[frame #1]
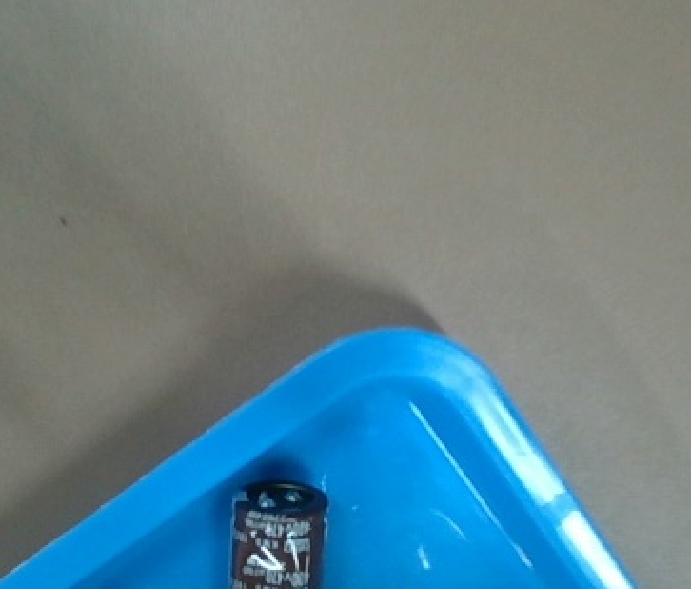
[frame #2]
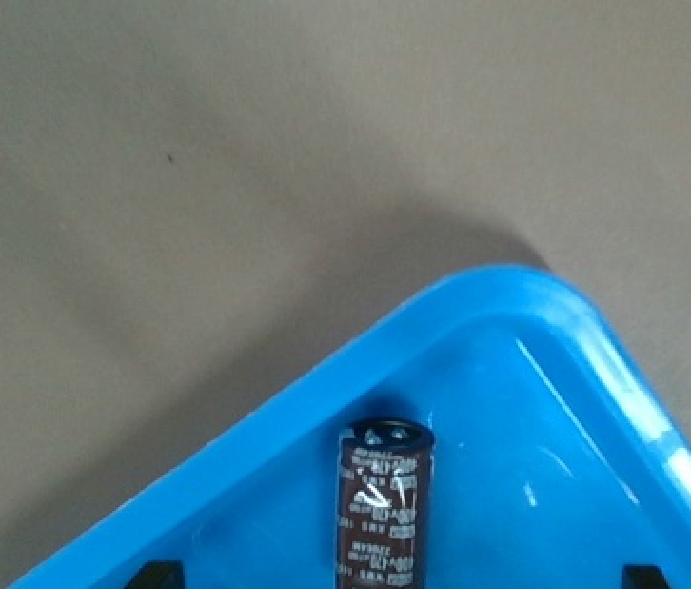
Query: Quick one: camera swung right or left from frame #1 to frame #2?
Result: left
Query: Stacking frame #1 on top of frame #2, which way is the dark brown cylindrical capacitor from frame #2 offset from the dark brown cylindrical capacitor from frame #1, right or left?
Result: right
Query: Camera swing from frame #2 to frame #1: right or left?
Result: right
